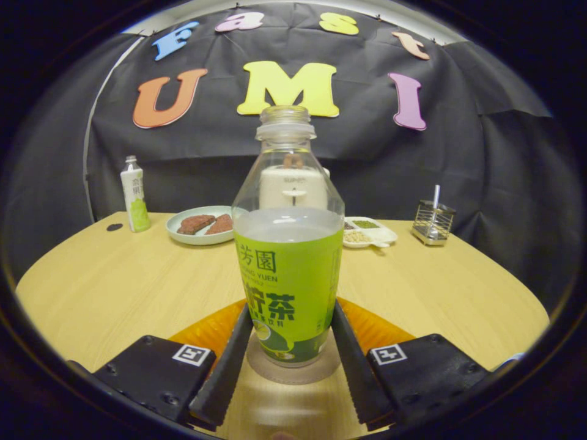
Query: Find the distance between the orange mat at (208, 330) and the camera. Reply in plain English.
Result: About 92 mm.
Query: In this image, is the spot at pixel (423, 220) over 300 mm away from the camera?
Result: yes
Query: Is the divided dish at (368, 232) nearer to the point the photo was taken from than the spot at pixel (260, 228)?
Result: no
Query: What's the camera depth reading for the spot at pixel (232, 259)? Reply in plain English.
Result: Roughly 337 mm from the viewpoint.
Query: The small white bottle at (134, 194) and the spot at pixel (269, 296): which of them is farther from the lens? Reply in plain English.
Result: The small white bottle at (134, 194).
